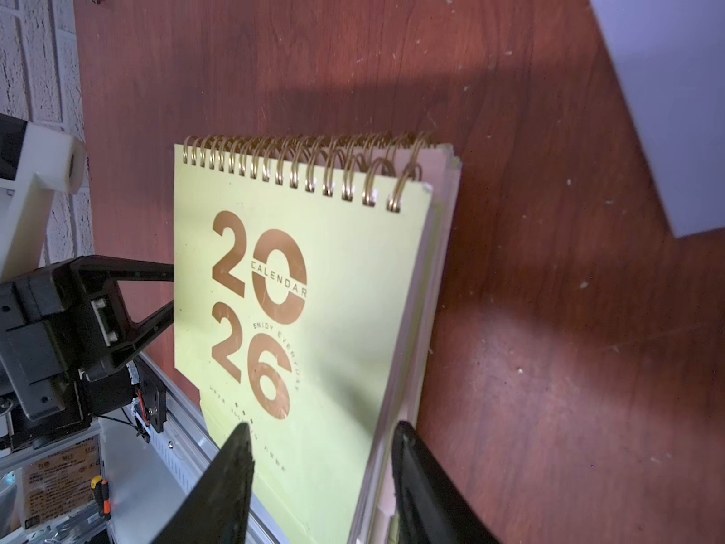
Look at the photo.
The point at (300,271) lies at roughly 11.1 cm from the camera.
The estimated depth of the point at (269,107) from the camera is 19.9 cm.
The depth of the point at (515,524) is 14.5 cm.
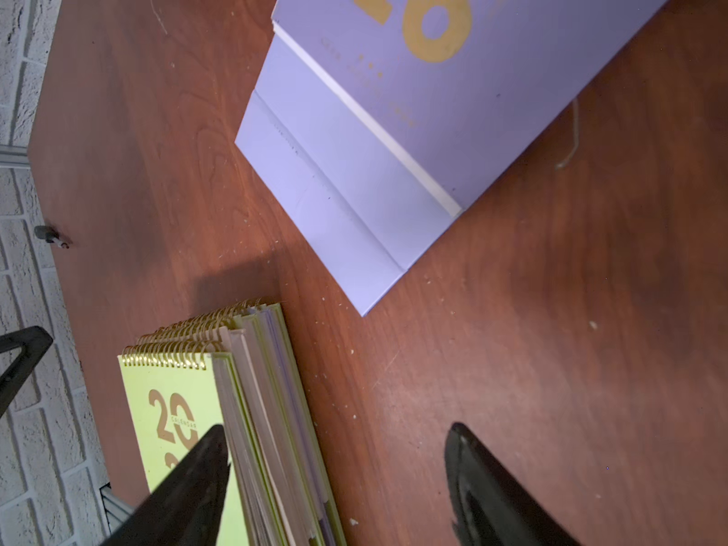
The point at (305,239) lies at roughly 19.3 cm from the camera.
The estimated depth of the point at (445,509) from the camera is 17.0 cm.
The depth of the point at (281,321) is 21.0 cm.
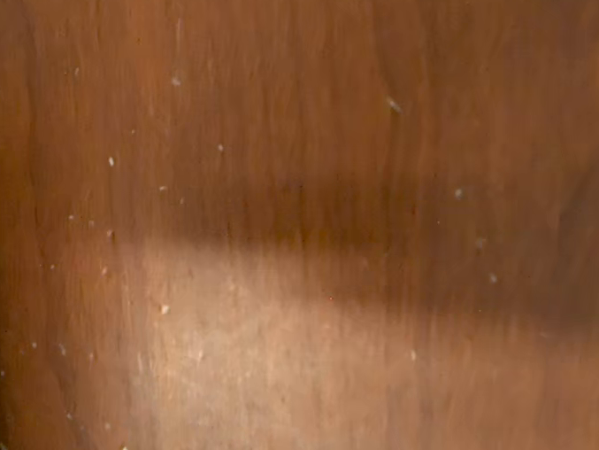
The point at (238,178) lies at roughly 13.1 cm from the camera.
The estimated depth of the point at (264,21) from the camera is 12.3 cm.
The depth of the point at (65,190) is 13.4 cm.
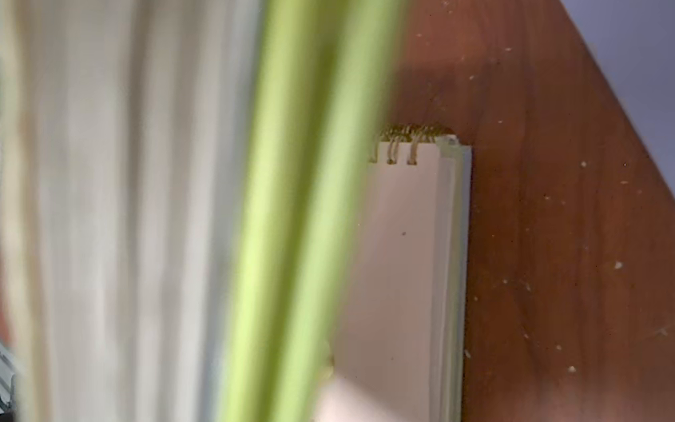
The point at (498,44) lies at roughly 26.1 cm from the camera.
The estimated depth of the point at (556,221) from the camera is 25.1 cm.
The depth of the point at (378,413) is 25.3 cm.
